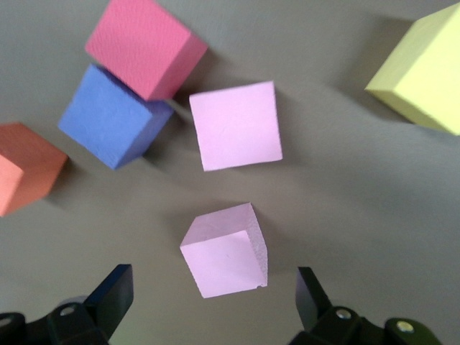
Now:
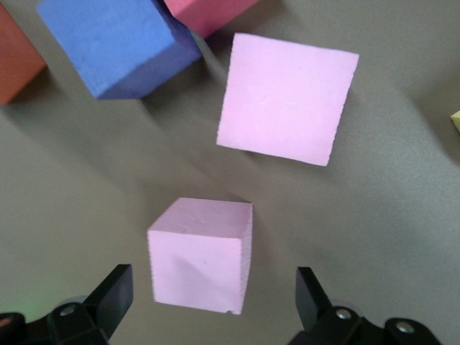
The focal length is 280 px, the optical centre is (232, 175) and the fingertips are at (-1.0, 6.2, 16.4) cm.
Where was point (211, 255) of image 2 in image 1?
[229, 249]
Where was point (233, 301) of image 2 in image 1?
[258, 277]
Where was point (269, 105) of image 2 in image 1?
[228, 133]
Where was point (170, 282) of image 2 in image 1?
[208, 280]
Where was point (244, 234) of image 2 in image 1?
[248, 226]
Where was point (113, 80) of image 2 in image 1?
[121, 153]
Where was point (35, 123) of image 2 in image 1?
[72, 201]
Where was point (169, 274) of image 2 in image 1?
[206, 274]
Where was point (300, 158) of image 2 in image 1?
[263, 160]
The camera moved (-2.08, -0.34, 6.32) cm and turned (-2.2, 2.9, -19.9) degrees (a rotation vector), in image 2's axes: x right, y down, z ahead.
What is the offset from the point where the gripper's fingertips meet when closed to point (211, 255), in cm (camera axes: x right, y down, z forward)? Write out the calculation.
Match in image 1: (229, 249)
Lens distortion: small
Corrected for the turn = (229, 249) rotated by (2.2, -2.9, 19.9) degrees = (192, 230)
Disparity in y = 230 - 255 = -25 px
Pixels from centre = 230 - 175 = 55 px
Depth = (focal length × move down - pixels from centre × move ahead) / disparity = (280 × (-0.34) - 55 × 6.32) / (-25) = (-95.2 - 347.6) / (-25) = -442.8 / (-25) = 17.7 cm
Right of the camera = (x - centre x) × depth / focal length = (211 - 232) × 17.7 / 280 = -1.3 cm
Down from the camera = (y - centre y) × depth / focal length = (255 - 175) × 17.7 / 280 = 5.1 cm
From the fingertips = (right, down, depth) - fingertips = (-1.3, 5.1, 17.7) - (-1.0, 6.2, 16.4) = (-0.3, -1.1, 1.3) cm
Between the fingers? maybe
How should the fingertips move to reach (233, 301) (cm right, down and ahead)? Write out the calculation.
Match in image 1: (258, 277)
Lens distortion: small
Corrected for the turn = (258, 277) rotated by (2.2, -2.9, 19.9) degrees = (210, 265)
Disparity in y = 265 - 301 = -36 px
Pixels from centre = 265 - 175 = 90 px
Depth = (focal length × move down - pixels from centre × move ahead) / disparity = (280 × (-0.34) - 90 × 6.32) / (-36) = (-95.2 - 568.8) / (-36) = -664 / (-36) = 18.4 cm
Right of the camera = (x - centre x) × depth / focal length = (233 - 232) × 18.4 / 280 = 0.1 cm
Down from the camera = (y - centre y) × depth / focal length = (301 - 175) × 18.4 / 280 = 8.3 cm
From the fingertips = (right, down, depth) - fingertips = (0.1, 8.3, 18.4) - (-1.0, 6.2, 16.4) = (1.1, 2.1, 2.0) cm
Between the fingers? no
